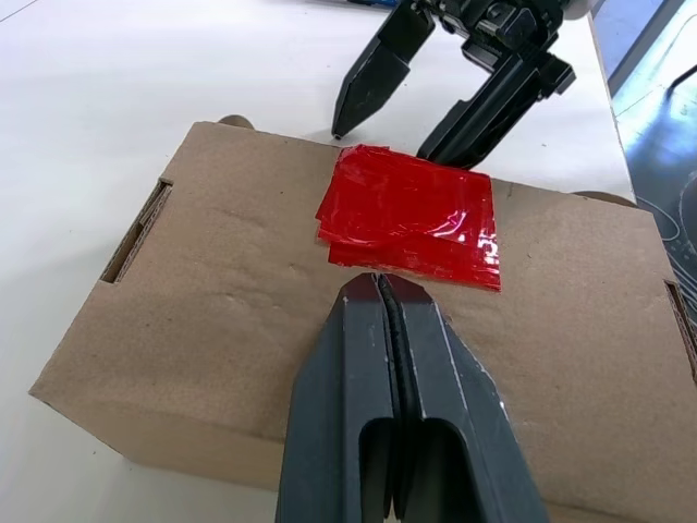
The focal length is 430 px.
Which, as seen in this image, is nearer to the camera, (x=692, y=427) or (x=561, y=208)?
(x=692, y=427)

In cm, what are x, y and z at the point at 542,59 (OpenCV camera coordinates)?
(7.0, -7.4, 15.3)

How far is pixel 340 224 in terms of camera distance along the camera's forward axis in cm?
11.5

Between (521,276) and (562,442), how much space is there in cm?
4.2

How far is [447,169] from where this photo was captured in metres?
0.130

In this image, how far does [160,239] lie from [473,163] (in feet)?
0.396

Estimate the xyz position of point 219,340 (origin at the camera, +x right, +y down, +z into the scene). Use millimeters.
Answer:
(-28, 17, 93)

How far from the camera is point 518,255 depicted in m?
0.118

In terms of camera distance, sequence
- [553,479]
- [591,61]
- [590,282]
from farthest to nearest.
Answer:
[591,61]
[590,282]
[553,479]

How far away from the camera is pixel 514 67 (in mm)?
155

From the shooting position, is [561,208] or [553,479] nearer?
[553,479]

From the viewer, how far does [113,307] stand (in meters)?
0.096

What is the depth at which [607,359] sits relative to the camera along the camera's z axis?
0.101 meters

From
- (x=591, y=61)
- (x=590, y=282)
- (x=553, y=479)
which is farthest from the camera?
(x=591, y=61)

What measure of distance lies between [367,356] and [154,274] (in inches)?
2.47

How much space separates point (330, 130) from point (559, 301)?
154 millimetres

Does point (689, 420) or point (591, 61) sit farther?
point (591, 61)

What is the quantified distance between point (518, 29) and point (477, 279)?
105mm

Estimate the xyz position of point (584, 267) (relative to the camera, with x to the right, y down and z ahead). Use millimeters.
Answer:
(65, 1, 118)

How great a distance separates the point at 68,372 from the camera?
0.283ft

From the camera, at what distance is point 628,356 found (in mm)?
102

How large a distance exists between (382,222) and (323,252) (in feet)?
0.060

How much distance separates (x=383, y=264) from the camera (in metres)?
0.110
